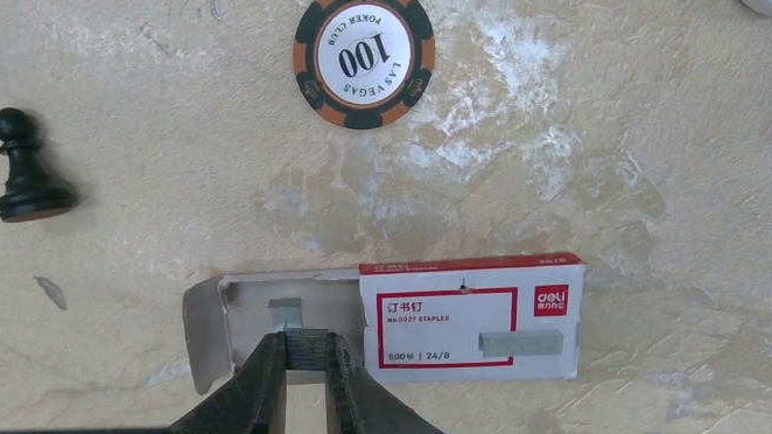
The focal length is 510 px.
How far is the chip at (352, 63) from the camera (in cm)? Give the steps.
True size ≈ 3.9 cm
Edges: (294, 63), (434, 63)
Size in the image = 434 − 294 = 140 px
Distance from the camera = focal length × true size ÷ size in the image = 510 × 3.9 ÷ 140 = 14.2 cm
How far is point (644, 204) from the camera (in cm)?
15.3
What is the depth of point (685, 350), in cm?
16.9
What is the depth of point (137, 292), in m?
0.173
